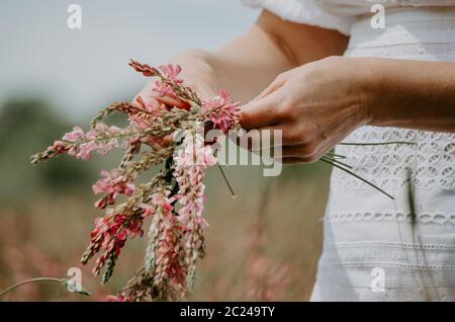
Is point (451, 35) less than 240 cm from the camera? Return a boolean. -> True
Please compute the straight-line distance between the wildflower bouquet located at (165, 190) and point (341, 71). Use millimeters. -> 263 mm.
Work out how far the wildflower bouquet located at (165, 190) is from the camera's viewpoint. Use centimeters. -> 123 cm.
